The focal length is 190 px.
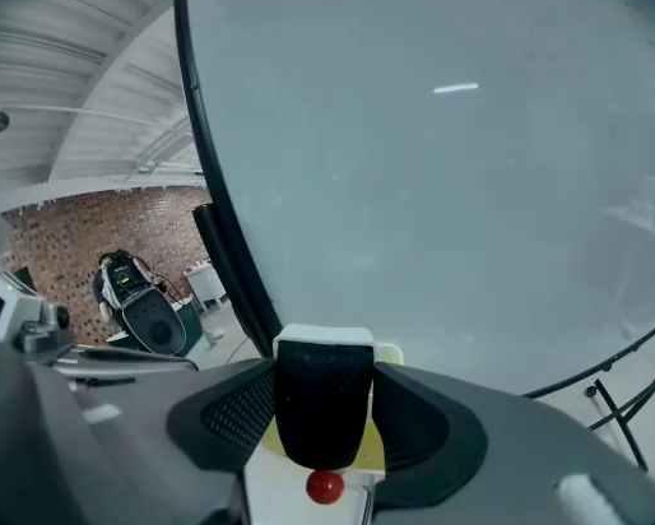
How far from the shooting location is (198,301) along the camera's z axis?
9.819 ft

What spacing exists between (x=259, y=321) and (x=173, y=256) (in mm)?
3640

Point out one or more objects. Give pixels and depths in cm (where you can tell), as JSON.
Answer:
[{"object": "yellow box", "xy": [370, 458]}, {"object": "eraser", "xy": [320, 405], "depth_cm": 8.6}]

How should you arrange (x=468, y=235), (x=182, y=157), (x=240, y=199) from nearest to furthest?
(x=468, y=235) < (x=240, y=199) < (x=182, y=157)

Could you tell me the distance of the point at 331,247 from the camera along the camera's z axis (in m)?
0.15

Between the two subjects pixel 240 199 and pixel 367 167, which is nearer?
pixel 367 167

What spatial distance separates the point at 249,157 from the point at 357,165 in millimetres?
83

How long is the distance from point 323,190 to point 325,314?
0.345ft

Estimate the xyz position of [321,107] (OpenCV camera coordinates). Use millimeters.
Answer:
(-3, -103, 109)

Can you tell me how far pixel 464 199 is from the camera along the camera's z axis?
4.25 inches

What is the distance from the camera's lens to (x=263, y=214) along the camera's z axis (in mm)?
149

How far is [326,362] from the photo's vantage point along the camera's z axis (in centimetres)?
8.5

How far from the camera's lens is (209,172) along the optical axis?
141 mm

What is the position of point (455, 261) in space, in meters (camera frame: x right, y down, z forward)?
(0.093, -0.001, 0.125)

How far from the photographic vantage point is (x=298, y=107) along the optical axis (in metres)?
0.11

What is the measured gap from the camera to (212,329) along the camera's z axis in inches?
91.00

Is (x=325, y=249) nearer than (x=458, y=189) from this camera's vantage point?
No

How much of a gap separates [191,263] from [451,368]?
393.5 centimetres
